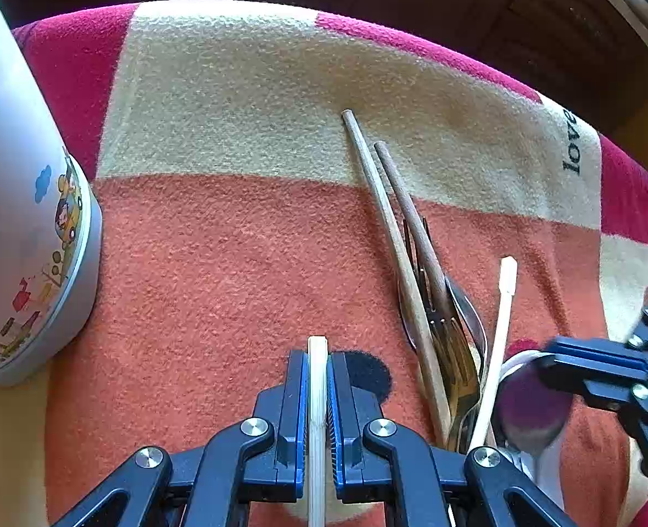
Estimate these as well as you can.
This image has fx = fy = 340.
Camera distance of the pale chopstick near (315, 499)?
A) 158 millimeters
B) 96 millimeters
B
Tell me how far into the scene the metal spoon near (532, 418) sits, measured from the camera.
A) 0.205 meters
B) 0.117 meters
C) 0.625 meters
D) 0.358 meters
B
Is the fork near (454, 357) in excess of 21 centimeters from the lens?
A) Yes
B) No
B
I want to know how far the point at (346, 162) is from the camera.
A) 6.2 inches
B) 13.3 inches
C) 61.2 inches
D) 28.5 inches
A
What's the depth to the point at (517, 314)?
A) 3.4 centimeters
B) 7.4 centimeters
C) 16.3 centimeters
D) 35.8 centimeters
C
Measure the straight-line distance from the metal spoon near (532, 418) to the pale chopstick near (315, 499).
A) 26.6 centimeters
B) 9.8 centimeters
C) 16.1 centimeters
B
